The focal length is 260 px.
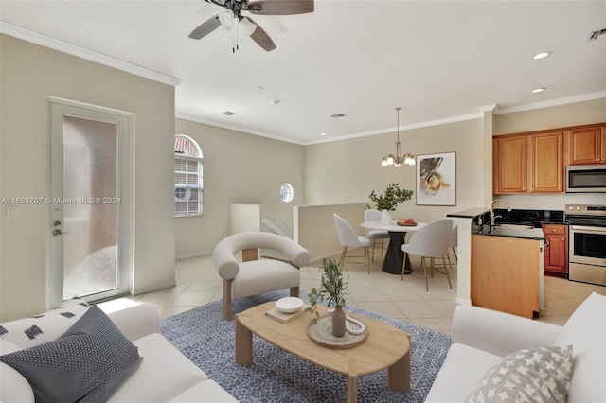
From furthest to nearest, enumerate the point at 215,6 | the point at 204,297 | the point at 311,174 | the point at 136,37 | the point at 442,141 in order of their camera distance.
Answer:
the point at 311,174
the point at 442,141
the point at 204,297
the point at 136,37
the point at 215,6

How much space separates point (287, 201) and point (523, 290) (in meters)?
5.83

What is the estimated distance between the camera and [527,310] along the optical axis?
271 cm

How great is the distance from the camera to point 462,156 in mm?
5332

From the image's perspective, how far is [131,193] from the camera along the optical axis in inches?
133

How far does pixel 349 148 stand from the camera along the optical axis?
7105mm

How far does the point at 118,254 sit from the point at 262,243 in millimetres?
1831

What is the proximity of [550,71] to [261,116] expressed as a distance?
461cm

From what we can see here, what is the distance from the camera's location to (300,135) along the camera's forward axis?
720 cm

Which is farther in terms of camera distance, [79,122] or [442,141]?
[442,141]

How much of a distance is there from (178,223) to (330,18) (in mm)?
4575

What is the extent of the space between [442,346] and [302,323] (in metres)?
1.30

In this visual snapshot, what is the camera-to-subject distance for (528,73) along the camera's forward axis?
342cm

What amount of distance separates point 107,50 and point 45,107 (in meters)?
0.90

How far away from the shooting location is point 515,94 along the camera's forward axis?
4109 millimetres

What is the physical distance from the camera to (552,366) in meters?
0.88

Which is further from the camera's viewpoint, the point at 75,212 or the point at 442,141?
the point at 442,141

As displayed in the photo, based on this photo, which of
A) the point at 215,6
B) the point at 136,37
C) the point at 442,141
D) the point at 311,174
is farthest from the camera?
the point at 311,174

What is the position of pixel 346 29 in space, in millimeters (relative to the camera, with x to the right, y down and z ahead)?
(425, -1694, 2555)

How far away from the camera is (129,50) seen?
2.95 metres

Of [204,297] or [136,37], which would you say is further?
[204,297]

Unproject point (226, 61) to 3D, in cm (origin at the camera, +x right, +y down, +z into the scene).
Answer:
(-93, -171, 318)

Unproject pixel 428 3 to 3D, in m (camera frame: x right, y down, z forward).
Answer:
(1.06, -1.68, 2.19)
